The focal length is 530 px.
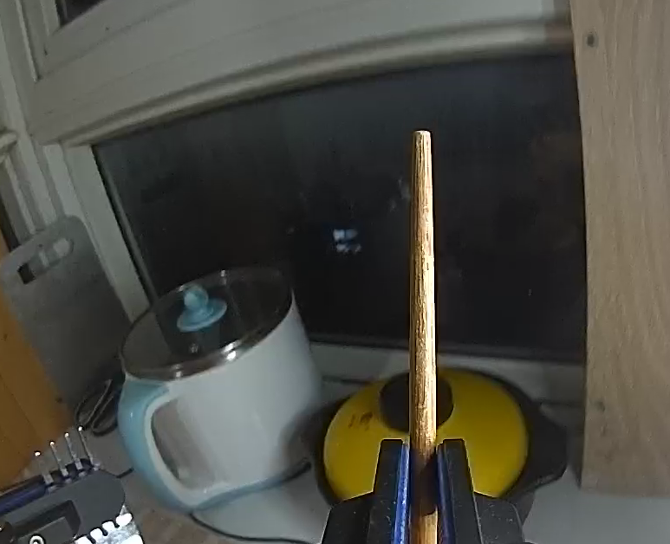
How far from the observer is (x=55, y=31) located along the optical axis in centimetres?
53.2

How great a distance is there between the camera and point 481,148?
1.367 ft

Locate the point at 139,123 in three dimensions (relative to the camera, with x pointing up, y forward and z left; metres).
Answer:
(0.163, 0.546, 0.218)

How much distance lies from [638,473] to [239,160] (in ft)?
1.550

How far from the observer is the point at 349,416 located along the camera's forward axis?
1.247 feet

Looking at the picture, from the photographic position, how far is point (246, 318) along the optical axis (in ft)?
1.450

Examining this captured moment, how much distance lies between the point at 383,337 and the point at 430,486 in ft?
1.520

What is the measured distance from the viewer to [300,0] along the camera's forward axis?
1.197 feet

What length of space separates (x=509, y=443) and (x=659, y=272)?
0.489 feet

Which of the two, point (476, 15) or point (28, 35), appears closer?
point (476, 15)

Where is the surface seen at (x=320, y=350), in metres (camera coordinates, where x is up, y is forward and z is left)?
(-0.089, 0.609, 0.018)

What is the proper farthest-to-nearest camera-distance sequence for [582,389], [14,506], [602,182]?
1. [582,389]
2. [602,182]
3. [14,506]

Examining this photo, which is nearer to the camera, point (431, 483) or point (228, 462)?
point (431, 483)

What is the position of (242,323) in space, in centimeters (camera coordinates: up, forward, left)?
(-4.1, 43.3, 7.6)

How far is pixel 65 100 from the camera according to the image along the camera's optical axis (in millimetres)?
553

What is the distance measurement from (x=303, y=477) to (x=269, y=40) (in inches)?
14.70

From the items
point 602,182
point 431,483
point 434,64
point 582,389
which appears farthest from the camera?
point 582,389

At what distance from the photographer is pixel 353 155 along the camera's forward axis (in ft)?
1.577

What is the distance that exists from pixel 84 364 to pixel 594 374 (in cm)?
62.5

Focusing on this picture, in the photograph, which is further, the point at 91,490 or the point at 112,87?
the point at 112,87

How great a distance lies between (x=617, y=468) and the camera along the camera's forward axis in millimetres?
340

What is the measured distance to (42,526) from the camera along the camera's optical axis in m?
0.134
